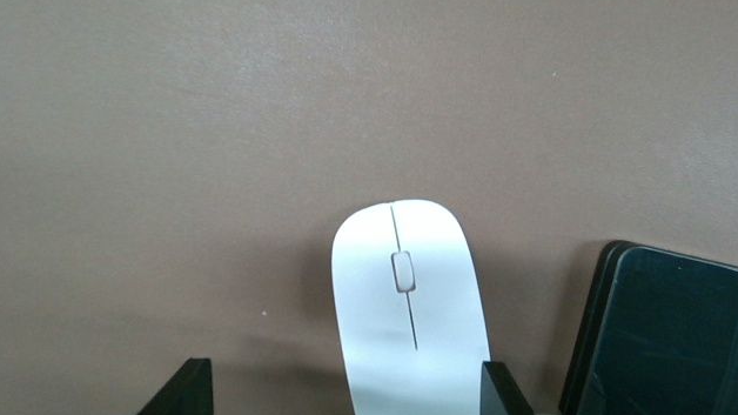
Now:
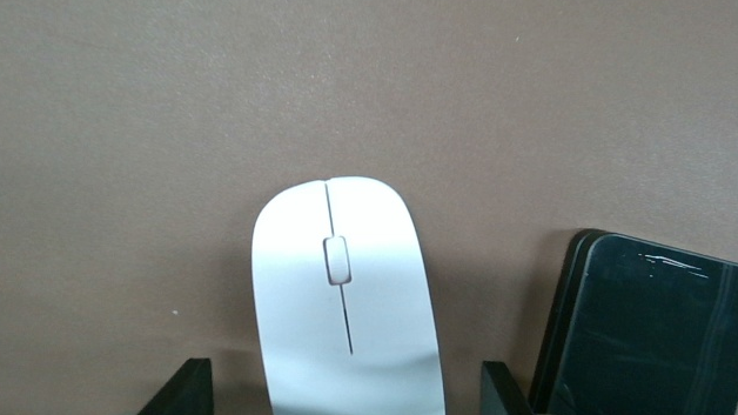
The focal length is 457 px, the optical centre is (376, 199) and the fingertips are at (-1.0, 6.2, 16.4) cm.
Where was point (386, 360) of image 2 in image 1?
[444, 354]
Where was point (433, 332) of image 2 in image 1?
[483, 331]
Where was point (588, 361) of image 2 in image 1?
[617, 356]
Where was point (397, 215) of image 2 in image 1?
[452, 232]
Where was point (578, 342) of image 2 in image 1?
[609, 339]
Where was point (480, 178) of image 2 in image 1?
[521, 197]
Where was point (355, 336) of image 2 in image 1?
[419, 334]
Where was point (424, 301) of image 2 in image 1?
[476, 306]
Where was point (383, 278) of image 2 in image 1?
[442, 286]
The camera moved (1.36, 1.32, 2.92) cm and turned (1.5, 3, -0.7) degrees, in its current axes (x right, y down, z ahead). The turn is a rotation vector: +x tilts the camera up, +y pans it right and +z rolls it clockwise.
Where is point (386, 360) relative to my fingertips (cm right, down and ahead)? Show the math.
Match in image 1: (444, 354)
Lens distortion: small
With the camera's turn undone = (444, 354) rotated by (-1.5, -3, 0.7) degrees = (418, 367)
Disparity in x = 418 − 386 = 32 px
Pixels from centre = 418 − 376 = 42 px
Depth = (focal length × move right − pixels from centre × move ahead) ÷ disparity = (457 × 1.36 − 42 × 2.92) ÷ 32 = (621.52 − 122.64) ÷ 32 = 498.88 ÷ 32 = 15.6 cm
Right of the camera = (x − centre x) × depth ÷ focal length = (386 − 376) × 15.6 ÷ 457 = 0.3 cm
Down from the camera = (y − centre y) × depth ÷ focal length = (360 − 199) × 15.6 ÷ 457 = 5.5 cm
From the fingertips = (right, down, depth) − fingertips = (0.3, 5.5, 15.6) − (-1.0, 6.2, 16.4) = (1.3, -0.7, -0.8) cm
Would the fingertips close on that exact spot? yes
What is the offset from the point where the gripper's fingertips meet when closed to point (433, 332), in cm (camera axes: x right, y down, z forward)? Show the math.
Match in image 1: (483, 331)
Lens distortion: small
With the camera's turn undone = (483, 331) rotated by (-1.5, -3, 0.7) degrees = (457, 344)
Disparity in x = 457 − 433 = 24 px
Pixels from centre = 457 − 376 = 81 px
Depth = (focal length × move right − pixels from centre × move ahead) ÷ disparity = (457 × 1.36 − 81 × 2.92) ÷ 24 = (621.52 − 236.52) ÷ 24 = 385 ÷ 24 = 16.0 cm
Right of the camera = (x − centre x) × depth ÷ focal length = (433 − 376) × 16.0 ÷ 457 = 2.0 cm
Down from the camera = (y − centre y) × depth ÷ focal length = (332 − 199) × 16.0 ÷ 457 = 4.7 cm
From the fingertips = (right, down, depth) − fingertips = (2.0, 4.7, 16.0) − (-1.0, 6.2, 16.4) = (3.0, -1.5, -0.4) cm
Would the fingertips close on that exact spot? maybe
